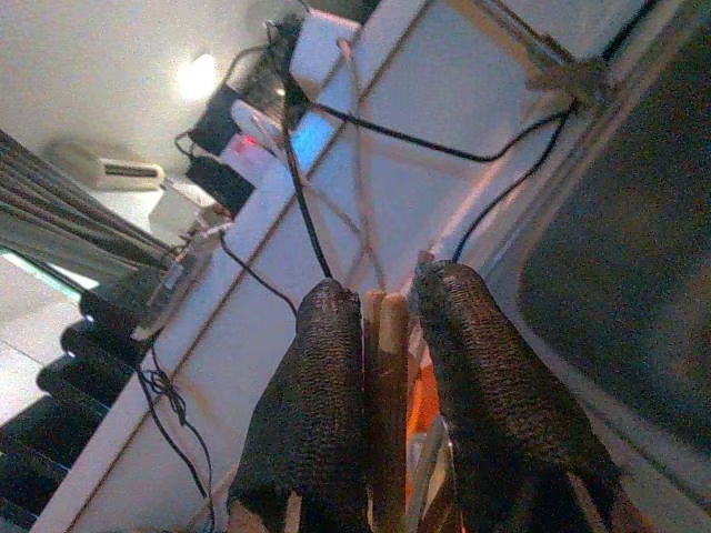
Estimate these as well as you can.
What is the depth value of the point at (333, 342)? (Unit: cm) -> 7.7 centimetres
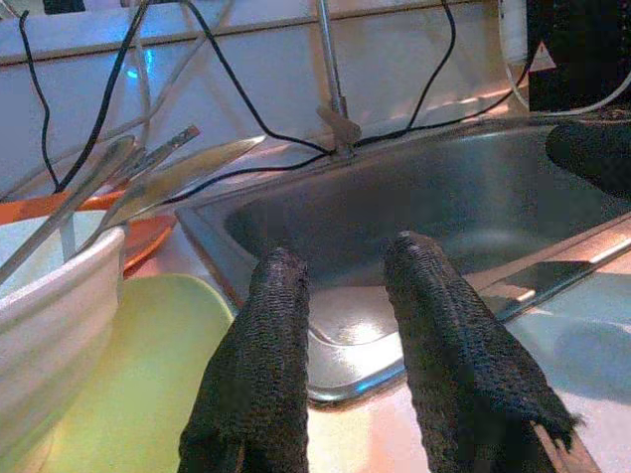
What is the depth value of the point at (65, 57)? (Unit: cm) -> 44.3 centimetres
